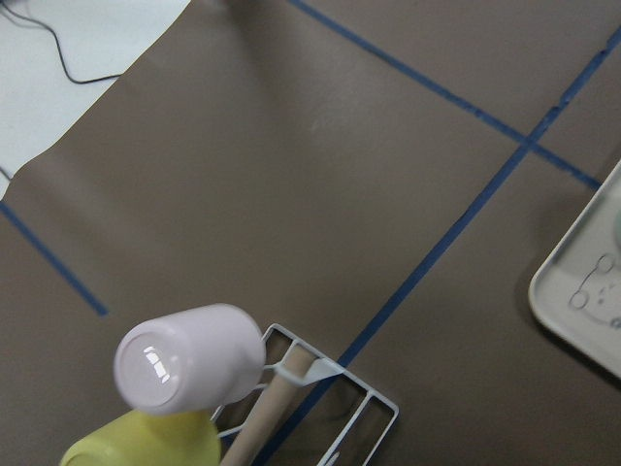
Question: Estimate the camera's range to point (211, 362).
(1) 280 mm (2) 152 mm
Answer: (1) 280 mm

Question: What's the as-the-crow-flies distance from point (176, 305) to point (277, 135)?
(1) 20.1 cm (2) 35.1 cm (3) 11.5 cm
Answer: (1) 20.1 cm

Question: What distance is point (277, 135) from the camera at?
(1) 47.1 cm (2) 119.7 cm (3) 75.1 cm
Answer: (1) 47.1 cm

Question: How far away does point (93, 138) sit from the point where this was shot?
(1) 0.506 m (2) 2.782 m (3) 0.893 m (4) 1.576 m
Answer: (1) 0.506 m

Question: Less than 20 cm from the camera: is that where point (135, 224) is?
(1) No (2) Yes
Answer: (1) No

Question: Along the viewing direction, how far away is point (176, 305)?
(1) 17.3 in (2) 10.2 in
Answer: (1) 17.3 in

